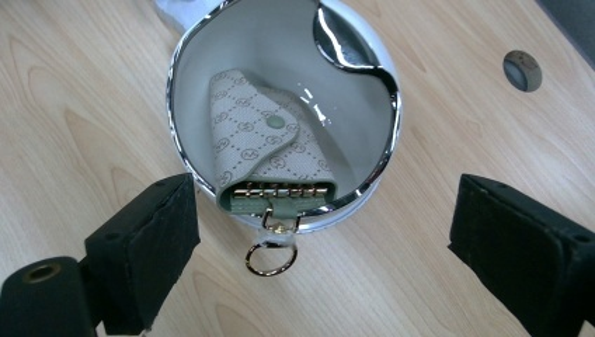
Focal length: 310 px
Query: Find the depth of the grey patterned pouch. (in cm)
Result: 15.0 cm.
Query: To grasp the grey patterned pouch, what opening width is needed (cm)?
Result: 5.8 cm.
